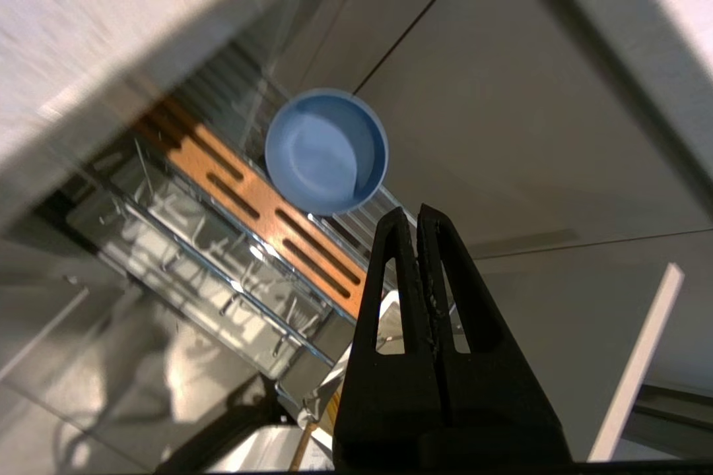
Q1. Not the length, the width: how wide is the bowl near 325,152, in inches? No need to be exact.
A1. 5 in.

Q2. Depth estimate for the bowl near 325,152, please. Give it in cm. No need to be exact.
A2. 44 cm.

